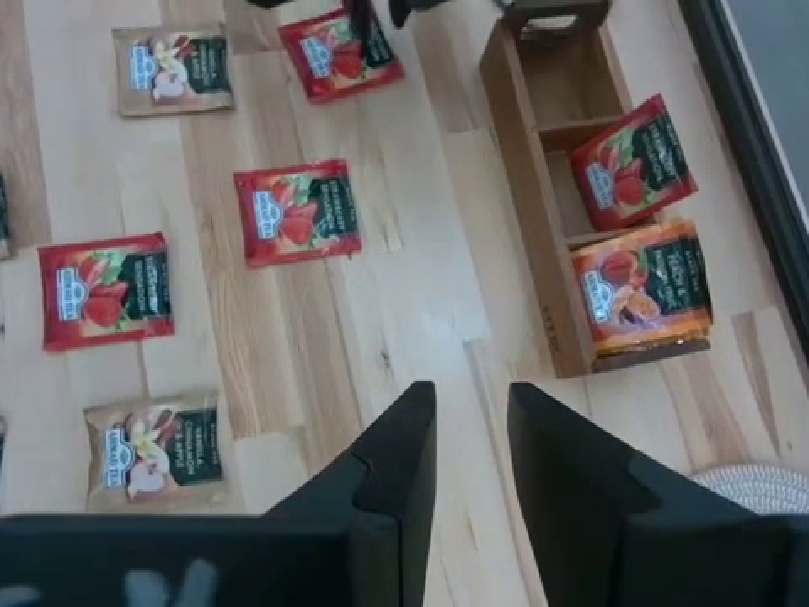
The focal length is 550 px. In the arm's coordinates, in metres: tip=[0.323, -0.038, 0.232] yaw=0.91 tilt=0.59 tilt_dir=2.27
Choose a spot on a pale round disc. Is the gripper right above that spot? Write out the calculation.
Pale round disc: pixel (772, 494)
Going straight down, the gripper lands at: (386, 418)
Offset right in the picture ≈ 0.262 m
Offset up in the picture ≈ -0.051 m
Picture right, in the arm's axes = (cos(yaw), sin(yaw)) = (cos(0.91), sin(0.91)) = (0.614, 0.790)
Picture up, in the arm's axes = (-sin(yaw), cos(yaw)) = (-0.790, 0.614)
Move = offset right × picture right + offset up × picture up = 0.262 × (0.614, 0.790) + (-0.051) × (-0.790, 0.614) = (0.201, 0.176) m
Goal = tip + move = (0.323, -0.038) + (0.201, 0.176) = (0.524, 0.138) m
Length of the move = √(0.201² + 0.176²) = 0.267 m
Lined up (within 0.02 m)? 0.267 ≥ 0.02, so no
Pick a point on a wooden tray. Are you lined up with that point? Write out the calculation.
Wooden tray: pixel (528, 203)
Going straight down, the gripper lands at: (386, 418)
Offset right in the picture ≈ 0.092 m
Offset up in the picture ≈ 0.141 m
Picture right, in the arm's axes = (cos(yaw), sin(yaw)) = (cos(0.91), sin(0.91)) = (0.614, 0.790)
Picture up, in the arm's axes = (-sin(yaw), cos(yaw)) = (-0.790, 0.614)
Move = offset right × picture right + offset up × picture up = 0.092 × (0.614, 0.790) + 0.141 × (-0.790, 0.614) = (-0.055, 0.159) m
Goal = tip + move = (0.323, -0.038) + (-0.055, 0.159) = (0.268, 0.121) m
Length of the move = √((-0.055)² + 0.159²) = 0.168 m
Lined up (within 0.02 m)? 0.168 ≥ 0.02, so no
